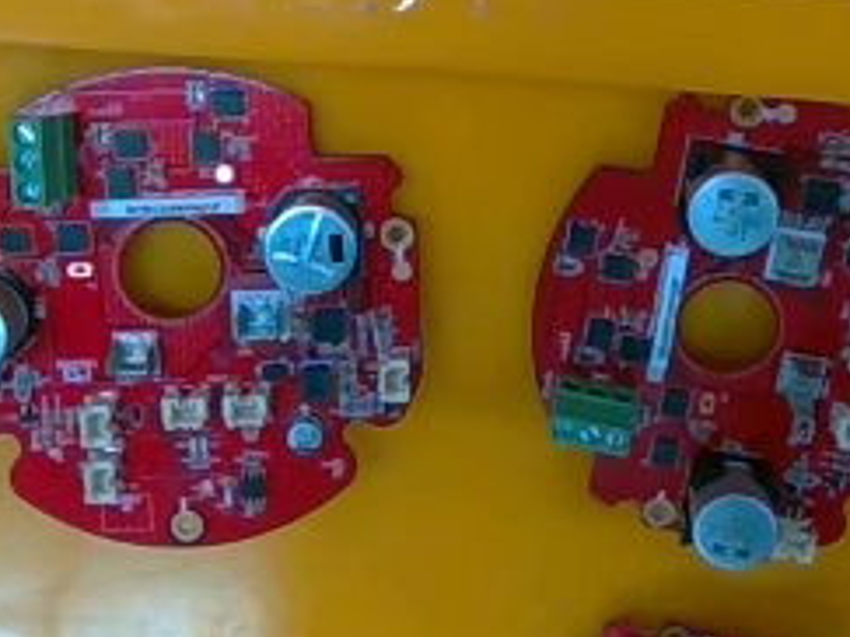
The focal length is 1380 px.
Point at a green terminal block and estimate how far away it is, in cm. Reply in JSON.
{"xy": [596, 421], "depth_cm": 26.0}
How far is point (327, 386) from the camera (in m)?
0.259
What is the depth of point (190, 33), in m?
0.185
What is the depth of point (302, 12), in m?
0.184
